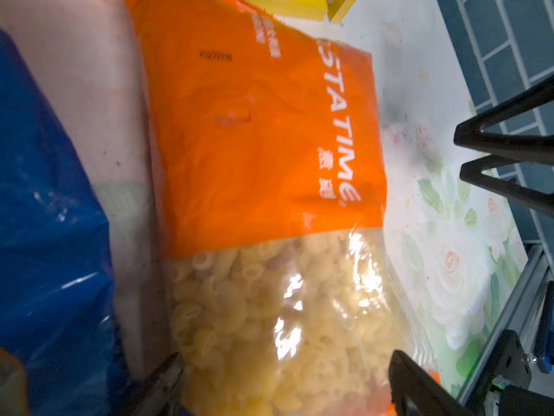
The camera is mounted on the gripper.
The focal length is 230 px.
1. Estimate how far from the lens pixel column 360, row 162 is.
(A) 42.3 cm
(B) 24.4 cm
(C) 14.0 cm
(C)
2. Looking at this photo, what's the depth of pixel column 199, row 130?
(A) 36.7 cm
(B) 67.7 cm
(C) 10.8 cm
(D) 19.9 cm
(C)
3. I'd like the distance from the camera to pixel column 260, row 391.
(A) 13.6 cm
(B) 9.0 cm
(B)
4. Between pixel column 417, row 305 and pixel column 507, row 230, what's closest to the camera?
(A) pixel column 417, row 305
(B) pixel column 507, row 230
(A)
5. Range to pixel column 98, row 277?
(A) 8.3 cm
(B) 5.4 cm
(A)
